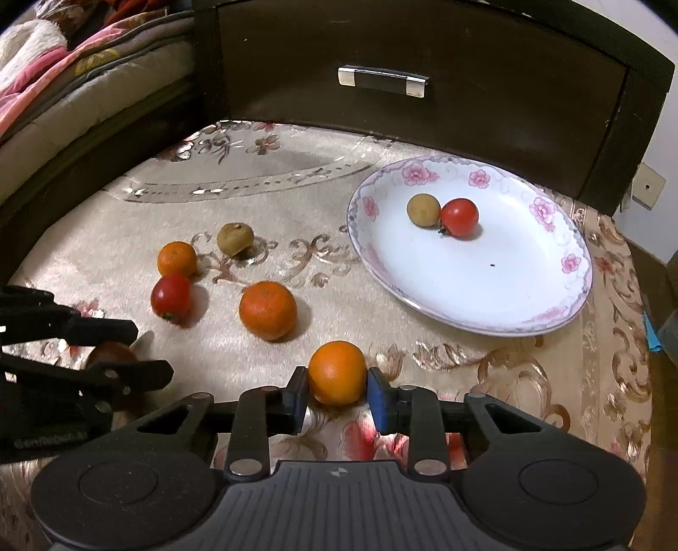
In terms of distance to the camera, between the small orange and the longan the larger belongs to the longan.
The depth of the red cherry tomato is 0.21 metres.
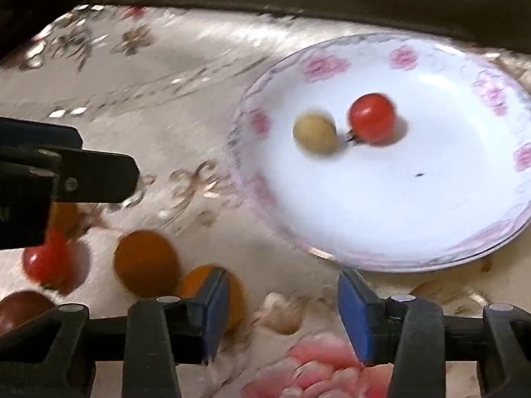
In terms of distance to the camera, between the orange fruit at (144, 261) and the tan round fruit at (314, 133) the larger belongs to the tan round fruit.
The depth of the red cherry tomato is 0.25 metres.
